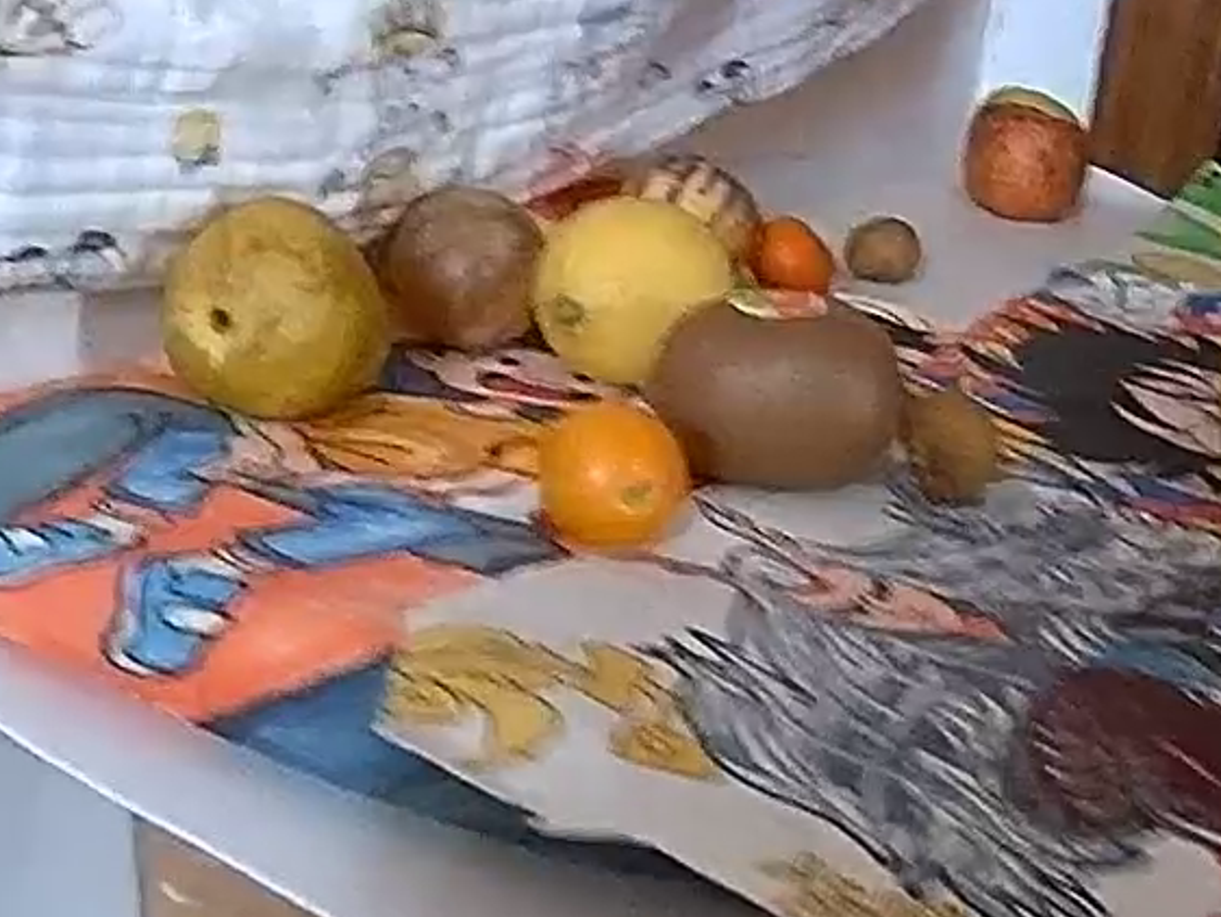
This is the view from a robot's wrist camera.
If the arm picks up the colourful poster and sets it down on the small orange located at [613, 474], is its sideways motion in the image rightward?
=> Yes.
If you ran np.fliplr on the photo, which side would the yellow-green pear appear on, left or right?
=> Right.
Someone behind the camera is looking at the colourful poster. Which way should they turn their head to see the small orange located at [613, 474], right or left?
=> Right.
A hand reaching in from which edge of the photo is less likely to knock the yellow-green pear, right or left?
=> Right.
If this photo were flipped upside down, would the colourful poster appear below the yellow-green pear?
=> No.
